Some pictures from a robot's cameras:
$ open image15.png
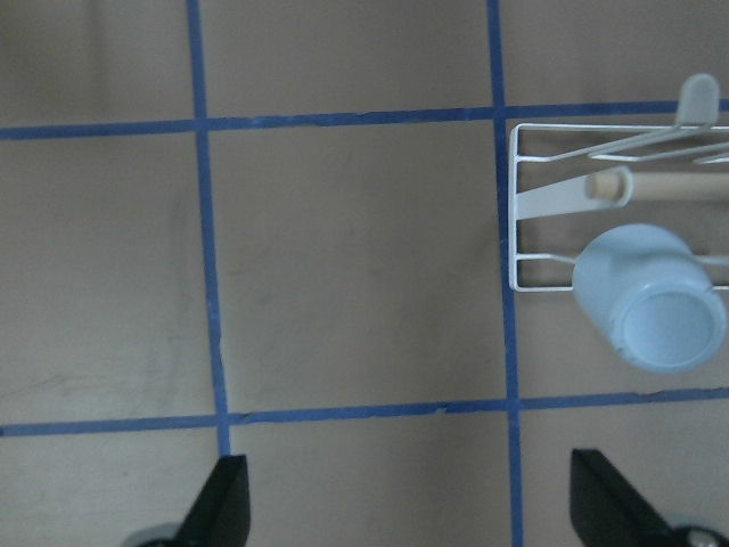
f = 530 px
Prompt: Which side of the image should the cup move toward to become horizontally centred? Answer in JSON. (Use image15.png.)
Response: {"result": "left"}

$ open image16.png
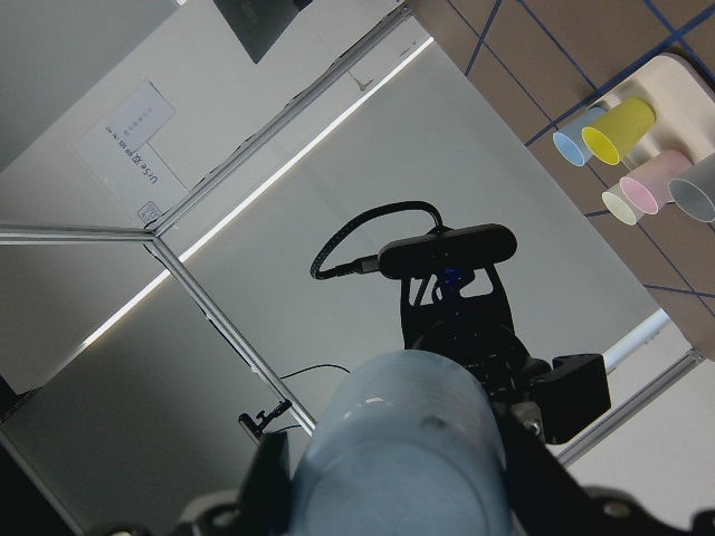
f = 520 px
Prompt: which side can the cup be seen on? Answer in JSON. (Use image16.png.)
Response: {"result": "right"}

